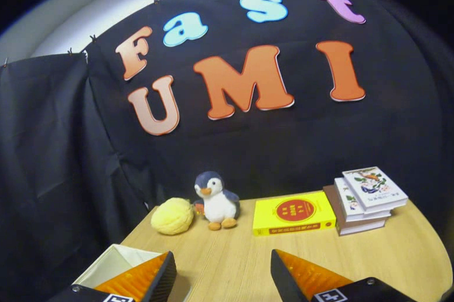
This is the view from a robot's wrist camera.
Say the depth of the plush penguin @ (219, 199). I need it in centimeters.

Approx. 64.6 centimeters

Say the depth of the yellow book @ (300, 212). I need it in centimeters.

Approx. 56.4 centimeters

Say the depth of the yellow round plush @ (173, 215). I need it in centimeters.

Approx. 64.6 centimeters

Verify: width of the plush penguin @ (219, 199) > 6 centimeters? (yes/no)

Yes

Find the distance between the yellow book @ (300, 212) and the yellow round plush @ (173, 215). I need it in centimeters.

Approx. 42.7 centimeters

